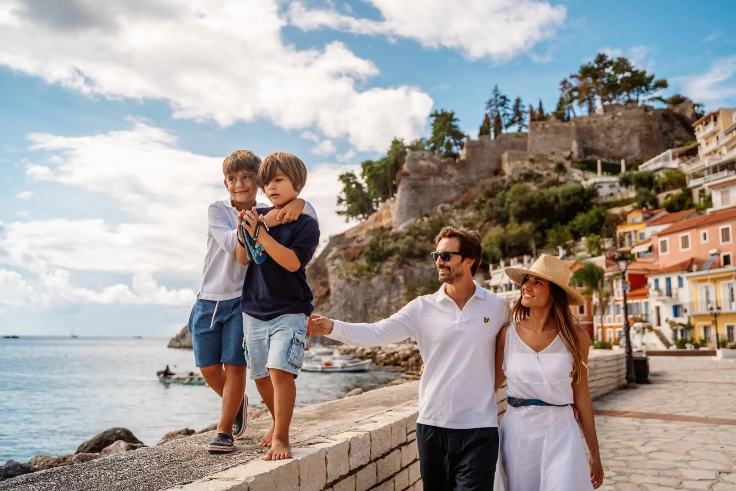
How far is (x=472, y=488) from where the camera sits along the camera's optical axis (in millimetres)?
2924

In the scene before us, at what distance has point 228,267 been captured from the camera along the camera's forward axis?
351cm

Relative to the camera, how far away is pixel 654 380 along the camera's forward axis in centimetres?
1515

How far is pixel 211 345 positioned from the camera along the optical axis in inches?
138

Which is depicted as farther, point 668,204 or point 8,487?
point 668,204

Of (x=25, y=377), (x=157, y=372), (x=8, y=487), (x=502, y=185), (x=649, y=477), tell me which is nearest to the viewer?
(x=8, y=487)

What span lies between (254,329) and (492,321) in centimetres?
132

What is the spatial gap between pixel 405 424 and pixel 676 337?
34462 mm

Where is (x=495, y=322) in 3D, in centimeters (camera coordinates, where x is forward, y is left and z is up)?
(323, -72, -43)

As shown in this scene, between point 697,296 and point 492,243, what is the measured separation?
77.9ft

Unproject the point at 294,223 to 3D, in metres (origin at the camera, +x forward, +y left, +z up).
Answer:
(3.19, 0.41, 0.12)

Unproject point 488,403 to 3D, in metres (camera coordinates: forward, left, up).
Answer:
(3.12, -0.65, -0.85)

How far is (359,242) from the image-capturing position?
66250 mm

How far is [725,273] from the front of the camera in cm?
3216

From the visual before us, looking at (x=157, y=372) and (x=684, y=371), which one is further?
(x=157, y=372)

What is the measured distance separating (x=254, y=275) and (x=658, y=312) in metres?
38.2

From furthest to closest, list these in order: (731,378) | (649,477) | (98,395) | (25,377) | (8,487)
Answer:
(25,377) → (98,395) → (731,378) → (649,477) → (8,487)

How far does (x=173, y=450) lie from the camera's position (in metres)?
3.59

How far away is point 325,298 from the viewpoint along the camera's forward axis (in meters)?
64.2

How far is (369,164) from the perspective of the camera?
78688 millimetres

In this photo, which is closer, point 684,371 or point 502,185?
point 684,371

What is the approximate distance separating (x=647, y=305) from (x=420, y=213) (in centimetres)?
3433

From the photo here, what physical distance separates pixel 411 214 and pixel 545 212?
1657 cm
